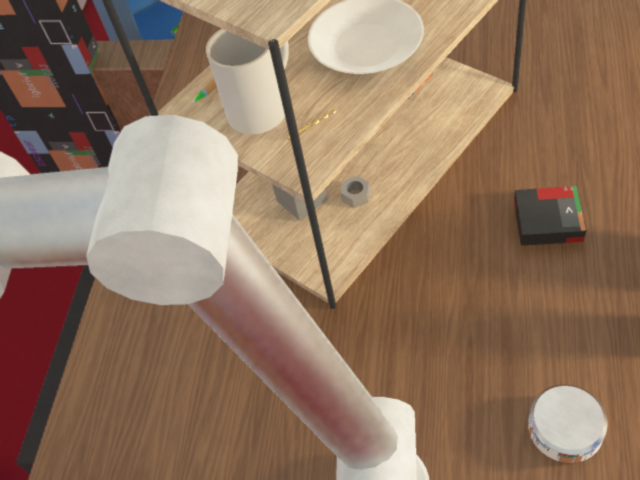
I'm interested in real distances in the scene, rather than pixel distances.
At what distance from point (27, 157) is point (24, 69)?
888 millimetres

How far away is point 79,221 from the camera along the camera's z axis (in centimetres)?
48.4

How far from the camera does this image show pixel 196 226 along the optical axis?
0.454 meters

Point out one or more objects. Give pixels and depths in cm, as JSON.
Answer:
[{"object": "plate", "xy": [365, 35], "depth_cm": 103.0}, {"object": "nut", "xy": [352, 186], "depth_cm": 117.0}]

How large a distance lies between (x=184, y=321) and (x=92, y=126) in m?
1.013

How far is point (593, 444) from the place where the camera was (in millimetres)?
895

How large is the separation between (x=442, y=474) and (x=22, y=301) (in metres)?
1.710

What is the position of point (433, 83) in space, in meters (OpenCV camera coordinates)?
(0.181, -0.250, 1.283)

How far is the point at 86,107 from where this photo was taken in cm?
190.4

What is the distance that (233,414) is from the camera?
100.9 cm

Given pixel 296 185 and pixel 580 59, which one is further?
pixel 580 59

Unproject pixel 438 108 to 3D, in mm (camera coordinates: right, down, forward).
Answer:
(184, -204, 1250)

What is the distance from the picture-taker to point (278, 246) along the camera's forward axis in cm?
113.7

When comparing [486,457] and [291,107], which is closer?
[291,107]

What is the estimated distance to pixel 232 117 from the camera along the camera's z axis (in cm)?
94.8

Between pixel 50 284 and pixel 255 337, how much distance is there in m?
1.922

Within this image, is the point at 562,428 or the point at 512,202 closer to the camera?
the point at 562,428

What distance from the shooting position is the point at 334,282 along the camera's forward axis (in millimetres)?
1090
